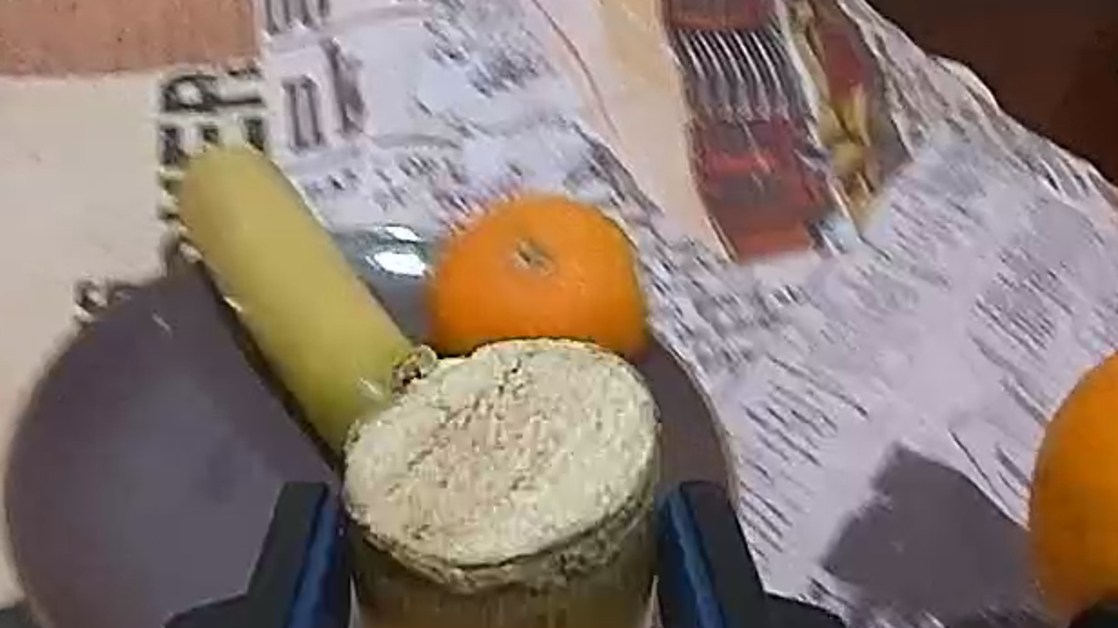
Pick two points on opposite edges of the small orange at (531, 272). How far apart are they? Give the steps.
Physical size ≈ 5.8 cm
Edge pixels: (433, 272), (638, 274)
Size in pixels = √((638 - 433)² + (274 - 272)²) = 205 px
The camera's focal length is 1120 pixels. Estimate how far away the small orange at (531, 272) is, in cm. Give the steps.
Depth = focal length × physical size / size in pixels = 1120 × 5.8 / 205 = 31.7 cm
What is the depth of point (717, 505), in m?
0.11
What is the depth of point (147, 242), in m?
0.38
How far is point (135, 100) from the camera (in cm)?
43.4
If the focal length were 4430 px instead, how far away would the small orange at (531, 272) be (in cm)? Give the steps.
Depth = focal length × physical size / size in pixels = 4430 × 5.8 / 205 = 125.3 cm
